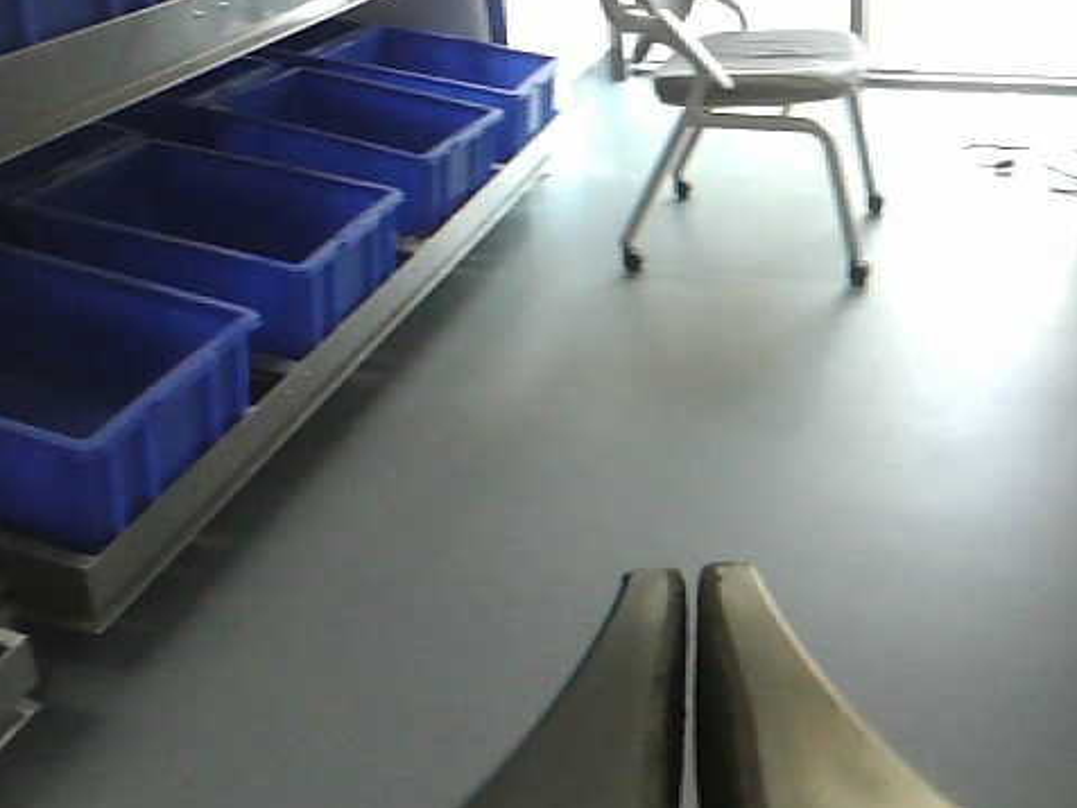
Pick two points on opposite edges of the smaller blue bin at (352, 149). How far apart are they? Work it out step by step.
Physical size ≈ 56.1 cm
Endpoints: (208, 116), (488, 180)
Apparent size = √((488 − 208)² + (180 − 116)²) = 287 px
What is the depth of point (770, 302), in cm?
239.2
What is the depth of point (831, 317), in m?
2.32
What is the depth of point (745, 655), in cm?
9.5
